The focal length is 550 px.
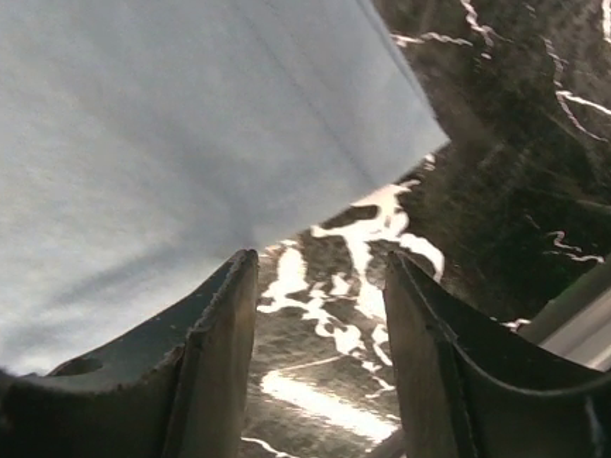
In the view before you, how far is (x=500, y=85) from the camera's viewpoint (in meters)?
0.146

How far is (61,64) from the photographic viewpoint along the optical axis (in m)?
0.122

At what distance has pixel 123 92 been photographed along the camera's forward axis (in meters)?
0.128

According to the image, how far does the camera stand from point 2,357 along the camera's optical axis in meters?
0.164

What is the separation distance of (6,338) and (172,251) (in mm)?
54

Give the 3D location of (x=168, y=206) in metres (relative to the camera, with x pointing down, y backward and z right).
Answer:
(-0.006, -0.146, -0.036)

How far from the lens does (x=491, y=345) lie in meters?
0.084

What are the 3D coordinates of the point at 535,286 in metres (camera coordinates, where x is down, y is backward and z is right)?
(0.020, -0.191, 0.080)

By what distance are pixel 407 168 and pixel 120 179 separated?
77mm

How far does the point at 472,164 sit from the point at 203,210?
0.077 m

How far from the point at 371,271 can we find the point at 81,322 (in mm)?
87

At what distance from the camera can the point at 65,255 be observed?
15.0cm

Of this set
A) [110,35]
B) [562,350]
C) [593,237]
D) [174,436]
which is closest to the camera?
[174,436]

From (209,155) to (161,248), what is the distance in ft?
0.102

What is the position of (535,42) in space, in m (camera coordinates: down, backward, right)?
(-0.049, -0.140, 0.061)

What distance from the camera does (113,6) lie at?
4.61 inches

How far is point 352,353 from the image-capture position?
19.4 centimetres

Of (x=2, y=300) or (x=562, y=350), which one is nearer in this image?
(x=2, y=300)

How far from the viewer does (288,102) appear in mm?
136

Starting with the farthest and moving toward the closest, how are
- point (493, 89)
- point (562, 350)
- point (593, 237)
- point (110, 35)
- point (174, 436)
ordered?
point (562, 350) > point (593, 237) > point (493, 89) > point (110, 35) > point (174, 436)

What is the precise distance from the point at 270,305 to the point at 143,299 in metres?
0.038

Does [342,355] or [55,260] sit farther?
[342,355]

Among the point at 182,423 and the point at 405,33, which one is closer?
the point at 182,423
